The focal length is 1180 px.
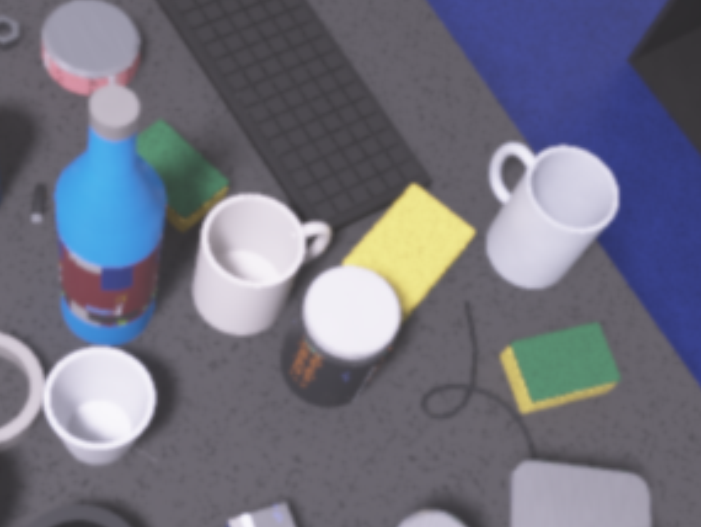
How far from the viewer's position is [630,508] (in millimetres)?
908

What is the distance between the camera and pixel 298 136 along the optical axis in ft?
3.618

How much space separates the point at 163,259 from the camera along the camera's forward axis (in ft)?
3.409

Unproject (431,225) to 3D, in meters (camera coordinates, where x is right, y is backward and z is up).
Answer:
(0.073, -1.065, 0.034)

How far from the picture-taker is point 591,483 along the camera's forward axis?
2.988 ft

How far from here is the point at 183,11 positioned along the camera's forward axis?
3.732ft

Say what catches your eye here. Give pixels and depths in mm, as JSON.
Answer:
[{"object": "sponge", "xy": [559, 368], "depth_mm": 1034}, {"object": "can", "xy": [89, 45], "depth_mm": 1078}]

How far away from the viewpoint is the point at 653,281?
221.8 centimetres

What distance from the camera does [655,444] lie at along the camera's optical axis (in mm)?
1056

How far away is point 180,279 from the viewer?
1.034m

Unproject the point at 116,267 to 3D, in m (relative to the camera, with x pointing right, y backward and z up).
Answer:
(-0.169, -0.863, -0.003)
